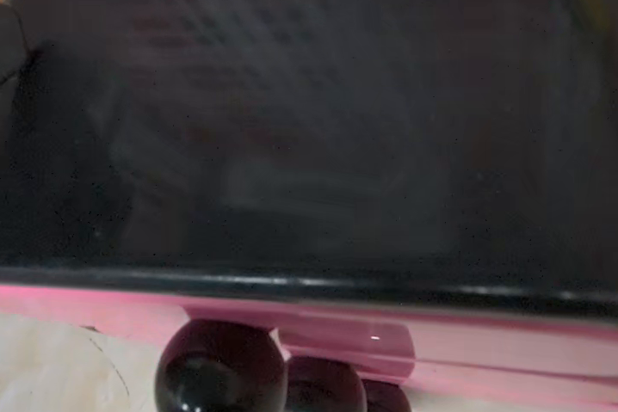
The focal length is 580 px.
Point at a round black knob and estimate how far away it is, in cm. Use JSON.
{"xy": [223, 364], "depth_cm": 12.1}
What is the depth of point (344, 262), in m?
0.098
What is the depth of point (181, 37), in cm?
13.6
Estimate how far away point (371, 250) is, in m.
0.097
